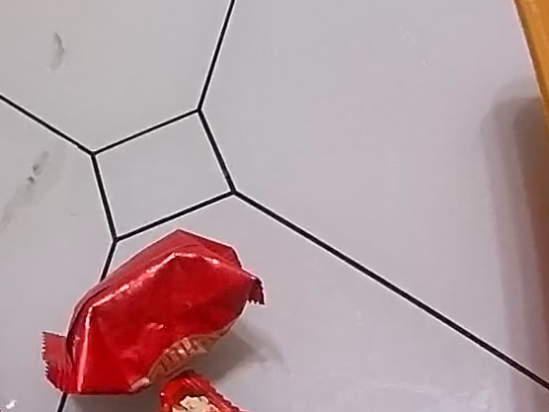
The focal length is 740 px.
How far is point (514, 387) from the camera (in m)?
0.191
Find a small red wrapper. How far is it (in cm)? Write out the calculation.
Pixel: (183, 289)
Opposite edges: (58, 389), (235, 253)
Size in pixels = sqrt((235 - 58)^2 + (389 - 253)^2) = 223 px
True size ≈ 6.2 cm
Depth = focal length * true size / size in pixels = 740 * 6.2 / 223 = 20.6 cm
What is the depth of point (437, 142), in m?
0.242
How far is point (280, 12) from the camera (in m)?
0.300
